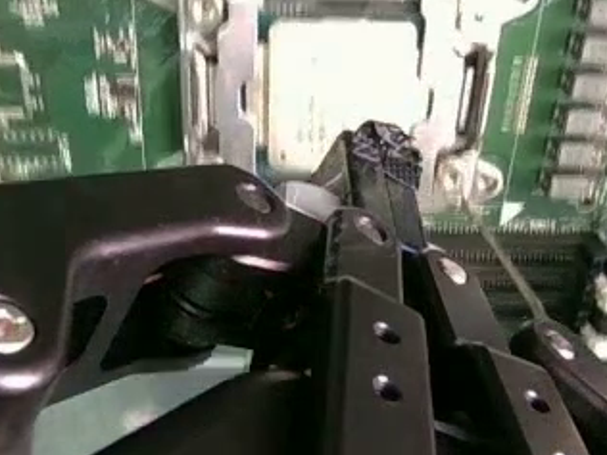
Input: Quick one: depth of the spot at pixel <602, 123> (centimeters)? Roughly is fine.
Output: 22
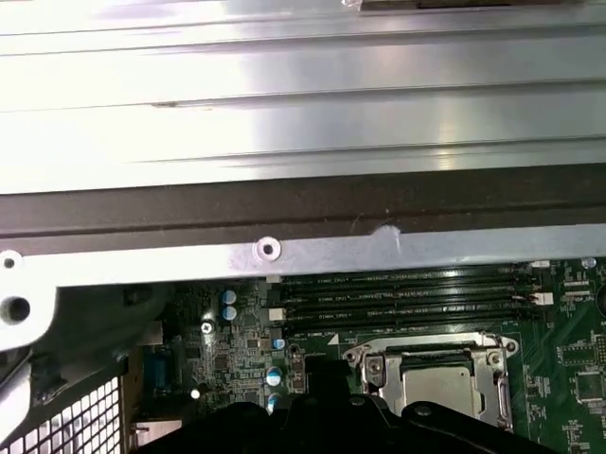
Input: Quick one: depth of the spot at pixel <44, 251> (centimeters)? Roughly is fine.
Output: 7
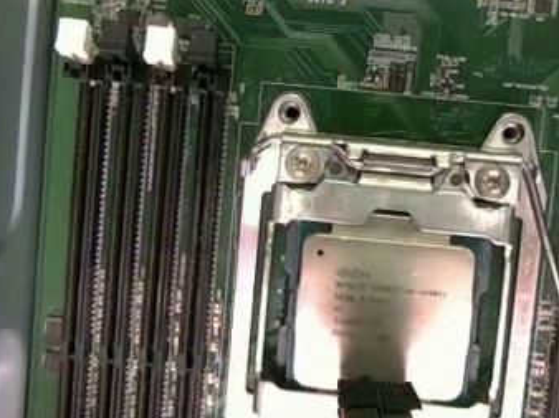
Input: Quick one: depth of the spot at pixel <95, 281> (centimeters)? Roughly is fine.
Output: 17
